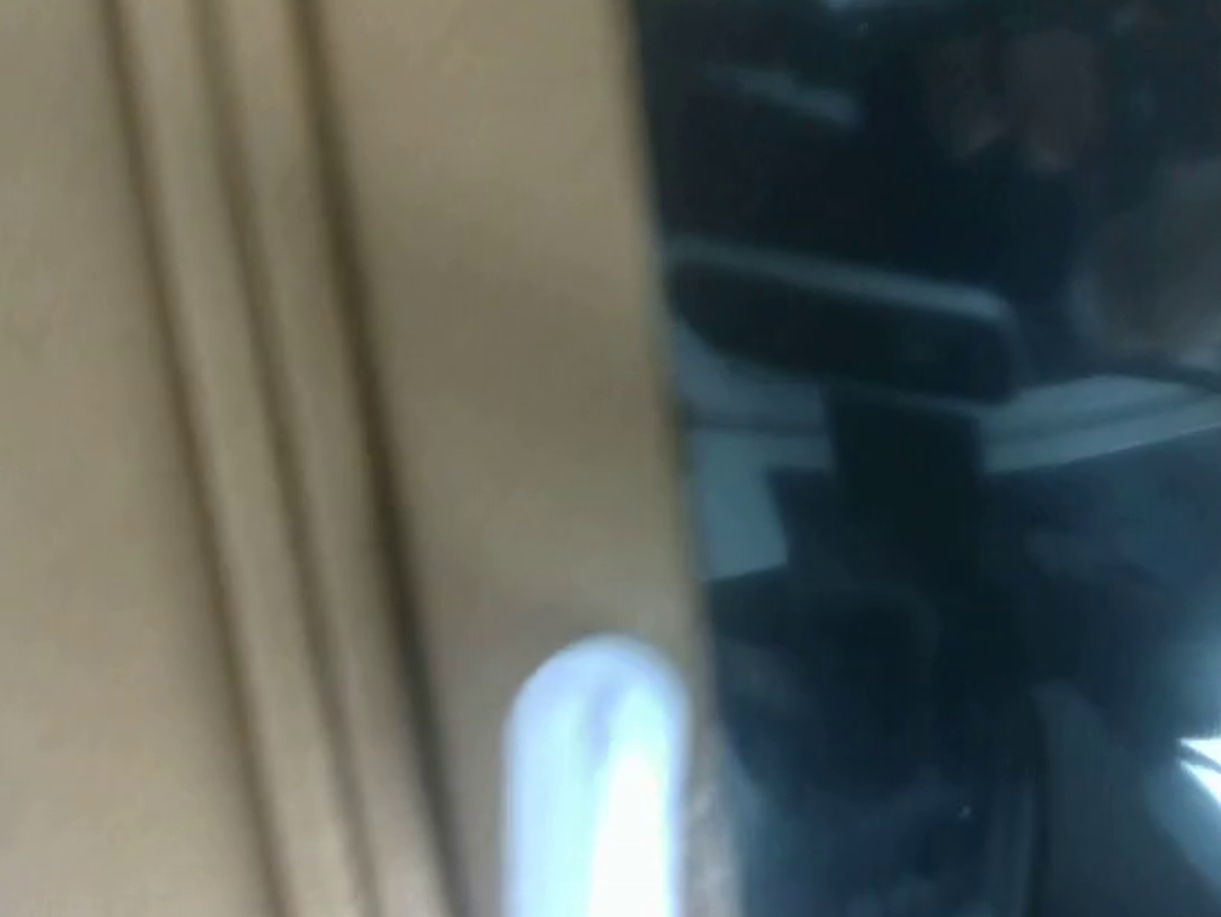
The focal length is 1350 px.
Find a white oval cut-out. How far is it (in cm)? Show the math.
Location: (598, 716)
Edge pixels: (507, 838), (679, 839)
Apparent size = √((679 − 507)² + (839 − 838)²) = 172 px
Actual size ≈ 1.8 cm
Depth = focal length × actual size / apparent size = 1350 × 1.8 / 172 = 14.1 cm
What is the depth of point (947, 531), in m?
0.15
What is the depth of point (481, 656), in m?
0.14
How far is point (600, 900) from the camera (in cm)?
13.9
